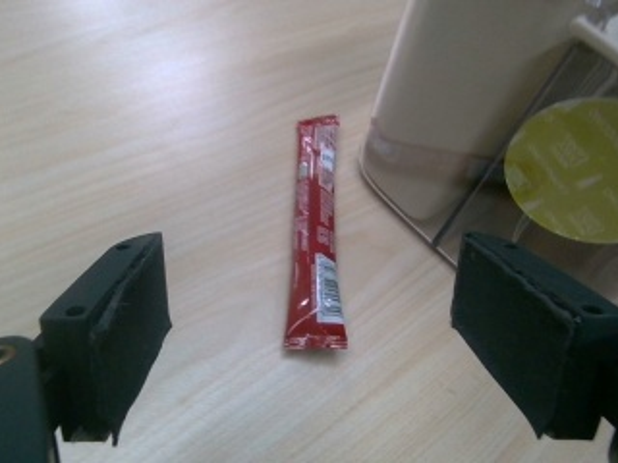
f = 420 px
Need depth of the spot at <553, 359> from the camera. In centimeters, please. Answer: 7.2 cm
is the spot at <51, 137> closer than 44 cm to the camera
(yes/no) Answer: Yes
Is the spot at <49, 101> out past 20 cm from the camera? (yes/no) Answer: Yes
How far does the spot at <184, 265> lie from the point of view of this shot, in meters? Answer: 0.197 m
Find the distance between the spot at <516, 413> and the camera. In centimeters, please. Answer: 18.5 cm
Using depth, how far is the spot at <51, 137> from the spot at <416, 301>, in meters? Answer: 0.219 m
